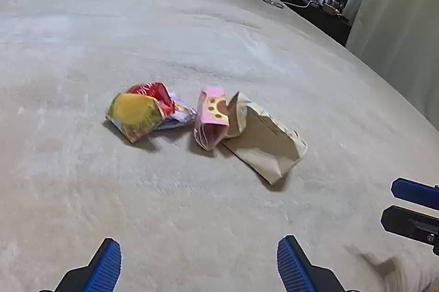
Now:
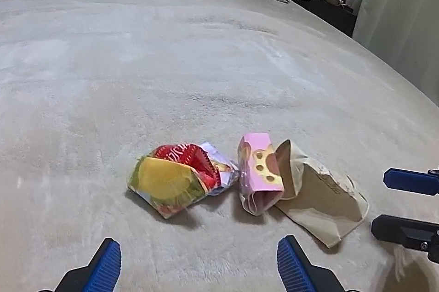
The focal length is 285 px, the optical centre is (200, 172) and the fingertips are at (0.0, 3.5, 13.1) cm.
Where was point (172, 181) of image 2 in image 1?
[139, 110]
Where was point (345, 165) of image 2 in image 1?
[299, 128]
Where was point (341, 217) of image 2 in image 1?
[282, 157]
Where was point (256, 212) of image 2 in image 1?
[207, 147]
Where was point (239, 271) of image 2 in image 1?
[187, 187]
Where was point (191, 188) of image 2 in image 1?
[152, 114]
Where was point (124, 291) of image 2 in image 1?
[90, 188]
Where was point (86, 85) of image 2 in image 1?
[83, 49]
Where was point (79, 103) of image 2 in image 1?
[76, 61]
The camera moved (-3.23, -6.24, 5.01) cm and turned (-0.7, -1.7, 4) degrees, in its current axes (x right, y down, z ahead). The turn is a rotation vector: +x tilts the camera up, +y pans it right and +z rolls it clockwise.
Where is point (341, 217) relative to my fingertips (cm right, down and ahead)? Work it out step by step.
In image 1: (282, 157)
Lens distortion: too large to triangulate
Depth by eye ≈ 21.7 cm
Right of the camera ≈ 11.9 cm
Down from the camera ≈ 3.8 cm
Offset = (right, down, depth) - fingertips = (11.9, 3.8, 21.7) - (0.0, 3.5, 13.1) = (11.9, 0.3, 8.6) cm
Between the fingers? no
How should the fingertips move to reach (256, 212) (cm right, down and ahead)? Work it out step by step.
In image 1: (207, 147)
Lens distortion: small
With the camera's turn undone = (207, 147) rotated by (0.7, 1.7, -4) degrees = (214, 143)
Shift in y = 143 - 212 = -69 px
Pixels from centre = 143 - 172 = -29 px
Depth = (focal length · move down - pixels from centre · move ahead) / shift = (285 · (-6.24) - (-29) · 5.01) / (-69) = (-1778.4 - (-145.29)) / (-69) = -1633.11 / (-69) = 23.7 cm
Right of the camera = (x - centre x) · depth / focal length = (256 - 200) · 23.7 / 285 = 4.7 cm
Down from the camera = (y - centre y) · depth / focal length = (212 - 172) · 23.7 / 285 = 3.3 cm
Offset = (right, down, depth) - fingertips = (4.7, 3.3, 23.7) - (0.0, 3.5, 13.1) = (4.7, -0.2, 10.6) cm
Between the fingers? no
